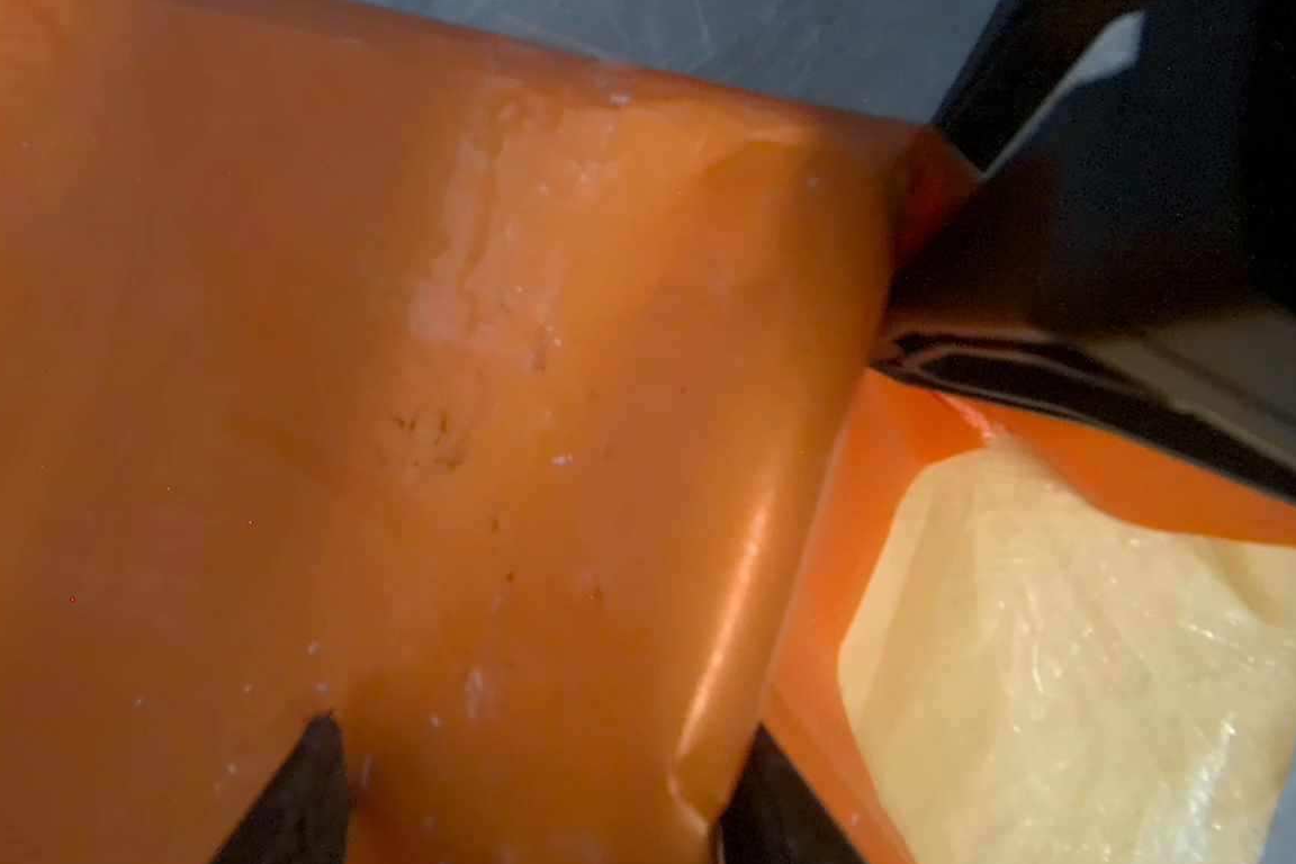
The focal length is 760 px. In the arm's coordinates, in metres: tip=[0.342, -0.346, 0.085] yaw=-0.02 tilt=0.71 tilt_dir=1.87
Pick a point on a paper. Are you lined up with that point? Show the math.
Paper: pixel (187, 374)
Going straight down, the gripper lands at: (542, 764)
Offset right in the picture ~ -0.055 m
Offset up in the picture ~ 0.048 m
Picture right, in the arm's axes = (cos(yaw), sin(yaw)) = (cos(-0.02), sin(-0.02)) = (1.000, -0.020)
Picture up, in the arm's axes = (-sin(yaw), cos(yaw)) = (0.020, 1.000)
Move = offset right * picture right + offset up * picture up = -0.055 * (1.000, -0.020) + 0.048 * (0.020, 1.000) = (-0.054, 0.049) m
Goal = tip + move = (0.342, -0.346) + (-0.054, 0.049) = (0.288, -0.297) m
Length of the move = sqrt((-0.054)**2 + 0.049**2) = 0.073 m
Lined up (within 0.02 m)? 0.073 >= 0.02, so no
